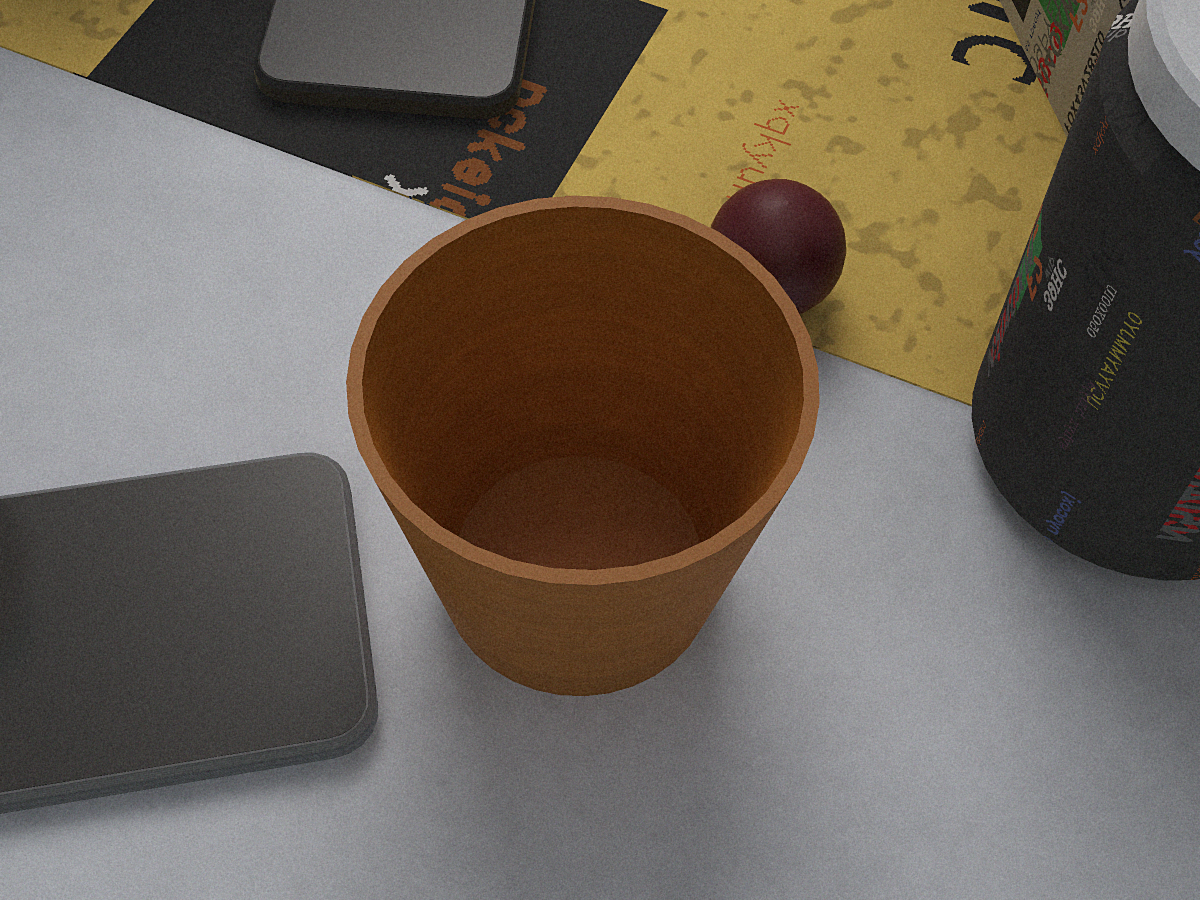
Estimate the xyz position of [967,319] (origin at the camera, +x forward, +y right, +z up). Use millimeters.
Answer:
(421, 95, 34)

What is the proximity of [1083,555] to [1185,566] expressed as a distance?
0.022 meters

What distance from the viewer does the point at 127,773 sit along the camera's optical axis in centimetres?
34.3

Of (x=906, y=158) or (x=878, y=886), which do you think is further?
(x=906, y=158)

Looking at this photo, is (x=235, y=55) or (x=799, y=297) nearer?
(x=799, y=297)

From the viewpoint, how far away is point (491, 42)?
18.06 inches

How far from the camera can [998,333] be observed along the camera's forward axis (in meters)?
0.376

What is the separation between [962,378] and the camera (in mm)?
411

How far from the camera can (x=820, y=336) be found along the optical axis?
16.41 inches

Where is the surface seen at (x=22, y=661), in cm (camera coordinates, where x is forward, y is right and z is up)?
(35.5, -12.5, -4.6)

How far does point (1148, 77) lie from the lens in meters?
0.289

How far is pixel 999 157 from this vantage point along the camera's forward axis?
1.480ft

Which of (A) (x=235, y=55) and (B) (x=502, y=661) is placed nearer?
(B) (x=502, y=661)

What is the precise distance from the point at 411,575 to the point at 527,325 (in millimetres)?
66

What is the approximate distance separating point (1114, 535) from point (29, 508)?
0.246 m

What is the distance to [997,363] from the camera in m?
0.374

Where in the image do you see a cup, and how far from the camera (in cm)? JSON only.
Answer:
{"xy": [581, 429], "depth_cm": 38.5}

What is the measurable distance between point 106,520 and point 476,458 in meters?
0.086
